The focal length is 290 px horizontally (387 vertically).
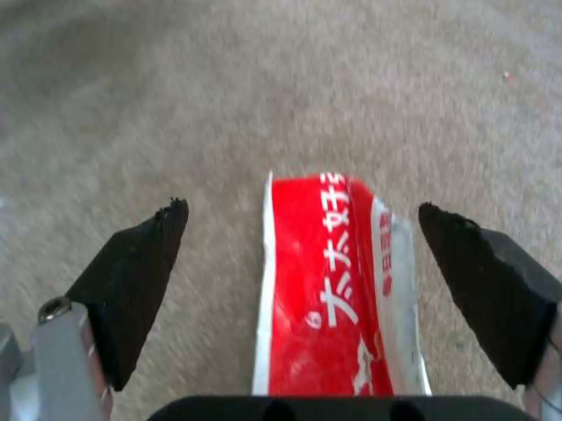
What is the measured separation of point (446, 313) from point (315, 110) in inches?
6.10

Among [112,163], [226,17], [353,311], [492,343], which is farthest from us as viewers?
[226,17]

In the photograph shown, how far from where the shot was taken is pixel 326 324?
0.15 m

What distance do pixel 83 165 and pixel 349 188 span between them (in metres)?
0.18

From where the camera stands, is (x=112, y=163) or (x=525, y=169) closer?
(x=112, y=163)

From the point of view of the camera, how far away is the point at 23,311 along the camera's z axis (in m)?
0.15

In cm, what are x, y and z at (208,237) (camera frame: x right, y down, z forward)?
(-4.7, 1.2, 18.5)

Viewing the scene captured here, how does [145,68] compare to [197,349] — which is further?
[145,68]

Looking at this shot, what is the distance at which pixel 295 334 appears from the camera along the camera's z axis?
15.1cm

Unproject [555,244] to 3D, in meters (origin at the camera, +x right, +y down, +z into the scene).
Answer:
(0.208, 0.019, 0.214)

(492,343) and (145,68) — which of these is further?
(145,68)

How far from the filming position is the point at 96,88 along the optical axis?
0.753 ft

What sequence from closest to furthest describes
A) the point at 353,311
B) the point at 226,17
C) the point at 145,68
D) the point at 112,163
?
1. the point at 353,311
2. the point at 112,163
3. the point at 145,68
4. the point at 226,17

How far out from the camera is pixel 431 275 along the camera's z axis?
0.19 metres

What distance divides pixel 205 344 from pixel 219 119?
135mm

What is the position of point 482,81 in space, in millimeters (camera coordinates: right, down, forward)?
(217, -105, 302)

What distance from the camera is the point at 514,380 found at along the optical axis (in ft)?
0.25

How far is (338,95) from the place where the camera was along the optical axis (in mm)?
264

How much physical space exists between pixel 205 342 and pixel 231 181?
0.09 meters

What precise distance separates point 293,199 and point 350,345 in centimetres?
7.4

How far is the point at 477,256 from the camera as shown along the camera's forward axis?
0.295ft

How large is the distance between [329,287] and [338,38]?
0.755 feet

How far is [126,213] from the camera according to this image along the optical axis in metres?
0.18
